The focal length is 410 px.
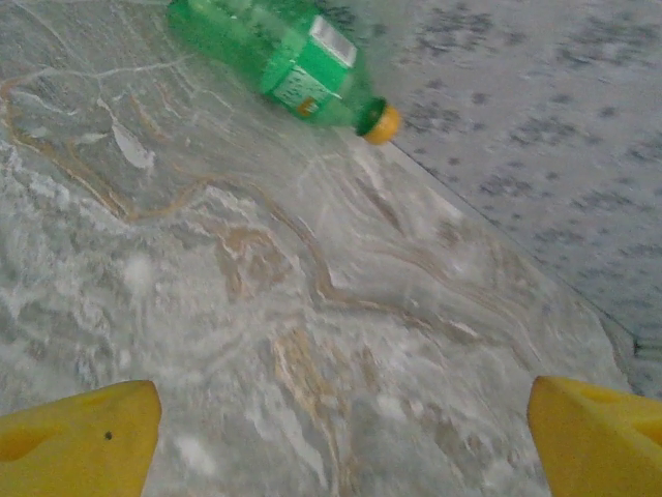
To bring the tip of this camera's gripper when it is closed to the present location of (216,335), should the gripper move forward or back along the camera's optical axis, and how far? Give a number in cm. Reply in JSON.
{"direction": "forward", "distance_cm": 15.4}

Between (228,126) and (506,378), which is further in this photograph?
(506,378)

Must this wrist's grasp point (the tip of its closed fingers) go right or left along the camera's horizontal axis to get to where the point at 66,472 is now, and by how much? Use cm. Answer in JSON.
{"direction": "left", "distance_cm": 4.4}

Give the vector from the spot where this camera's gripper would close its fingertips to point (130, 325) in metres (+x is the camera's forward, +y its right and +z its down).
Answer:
(0.126, -0.113, 0.006)

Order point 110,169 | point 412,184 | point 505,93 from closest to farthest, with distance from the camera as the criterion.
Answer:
point 110,169 → point 505,93 → point 412,184

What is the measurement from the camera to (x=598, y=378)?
0.567m

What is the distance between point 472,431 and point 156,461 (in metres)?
0.290

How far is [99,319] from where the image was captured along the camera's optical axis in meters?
0.210

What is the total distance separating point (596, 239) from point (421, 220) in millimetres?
220

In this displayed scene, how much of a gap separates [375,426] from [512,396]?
198mm

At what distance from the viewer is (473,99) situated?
302 millimetres

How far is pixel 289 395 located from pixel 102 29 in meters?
0.246

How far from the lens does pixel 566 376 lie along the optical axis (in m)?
0.510

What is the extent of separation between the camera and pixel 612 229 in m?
0.412

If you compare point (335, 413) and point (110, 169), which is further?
point (335, 413)

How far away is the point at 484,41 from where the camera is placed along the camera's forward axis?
25.4cm

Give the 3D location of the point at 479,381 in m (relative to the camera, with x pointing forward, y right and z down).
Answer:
(0.400, 0.142, 0.131)

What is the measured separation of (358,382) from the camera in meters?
0.309

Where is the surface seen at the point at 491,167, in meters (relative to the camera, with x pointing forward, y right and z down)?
(0.373, 0.144, -0.075)

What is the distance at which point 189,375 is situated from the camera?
0.771 feet

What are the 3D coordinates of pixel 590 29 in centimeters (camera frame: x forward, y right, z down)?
(22.8, 14.4, -12.5)

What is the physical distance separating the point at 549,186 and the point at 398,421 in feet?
0.827

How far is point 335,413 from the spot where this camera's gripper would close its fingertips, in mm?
218

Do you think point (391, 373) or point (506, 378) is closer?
point (391, 373)

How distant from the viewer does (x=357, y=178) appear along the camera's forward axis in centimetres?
32.6

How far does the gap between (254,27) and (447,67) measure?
5.32 inches

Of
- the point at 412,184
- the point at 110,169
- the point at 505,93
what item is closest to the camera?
the point at 110,169
